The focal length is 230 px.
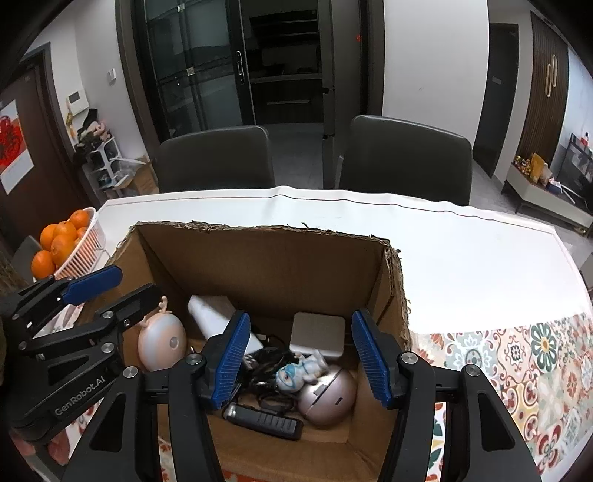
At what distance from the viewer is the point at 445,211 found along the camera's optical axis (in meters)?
0.39

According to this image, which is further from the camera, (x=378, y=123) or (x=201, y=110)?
(x=201, y=110)

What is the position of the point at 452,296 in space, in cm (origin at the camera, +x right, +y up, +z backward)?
(21.9, -5.9, -27.1)

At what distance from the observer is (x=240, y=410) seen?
17.2 cm

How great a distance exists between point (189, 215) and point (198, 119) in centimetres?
119.1

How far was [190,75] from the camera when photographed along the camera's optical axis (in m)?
0.94

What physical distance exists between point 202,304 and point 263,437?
0.15 m

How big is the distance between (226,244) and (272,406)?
0.16 metres

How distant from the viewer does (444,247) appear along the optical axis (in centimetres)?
33.2

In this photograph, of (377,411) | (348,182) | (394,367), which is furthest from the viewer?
(348,182)

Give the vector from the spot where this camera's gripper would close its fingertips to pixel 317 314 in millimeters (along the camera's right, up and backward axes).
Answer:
(17, -25, -102)

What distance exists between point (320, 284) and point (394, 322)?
8.4 cm

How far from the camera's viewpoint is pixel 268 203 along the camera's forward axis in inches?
17.15

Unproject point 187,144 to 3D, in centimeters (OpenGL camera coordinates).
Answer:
(-30.3, 29.7, -50.8)

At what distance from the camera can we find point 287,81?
231.9 centimetres

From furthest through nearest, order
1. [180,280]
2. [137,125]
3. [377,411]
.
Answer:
[137,125] > [180,280] > [377,411]

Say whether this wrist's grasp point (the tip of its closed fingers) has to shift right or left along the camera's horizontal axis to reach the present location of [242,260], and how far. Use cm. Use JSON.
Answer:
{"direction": "left", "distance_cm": 4.9}

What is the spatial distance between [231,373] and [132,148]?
1.89 meters

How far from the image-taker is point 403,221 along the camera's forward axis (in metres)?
0.38

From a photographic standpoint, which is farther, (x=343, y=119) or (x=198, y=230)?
(x=343, y=119)

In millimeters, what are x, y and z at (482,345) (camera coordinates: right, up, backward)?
(245, -121, -215)

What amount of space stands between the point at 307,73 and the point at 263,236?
314.3 cm

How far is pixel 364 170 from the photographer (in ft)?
1.86

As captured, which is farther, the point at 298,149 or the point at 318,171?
the point at 298,149

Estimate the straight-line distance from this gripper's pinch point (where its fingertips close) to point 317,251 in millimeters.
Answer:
53

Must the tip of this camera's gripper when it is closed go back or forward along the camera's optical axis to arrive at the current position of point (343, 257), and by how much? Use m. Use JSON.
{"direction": "forward", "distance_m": 0.033}

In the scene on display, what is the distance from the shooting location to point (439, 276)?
0.974ft
